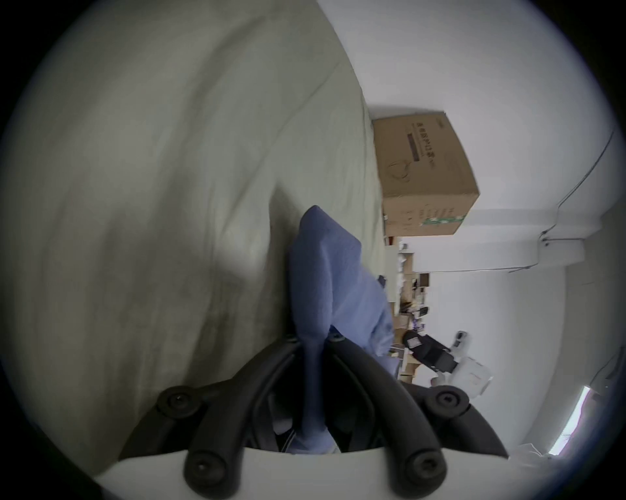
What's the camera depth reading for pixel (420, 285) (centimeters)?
280.0 cm.

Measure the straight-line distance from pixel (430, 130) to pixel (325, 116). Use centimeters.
99.4 cm.

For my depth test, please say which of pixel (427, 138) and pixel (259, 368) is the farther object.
Pixel (427, 138).

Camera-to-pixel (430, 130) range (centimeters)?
74.6 cm.

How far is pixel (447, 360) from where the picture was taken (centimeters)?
22.6 cm.

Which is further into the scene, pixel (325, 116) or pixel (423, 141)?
Pixel (423, 141).

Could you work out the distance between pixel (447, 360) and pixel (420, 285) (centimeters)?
305.8 cm.

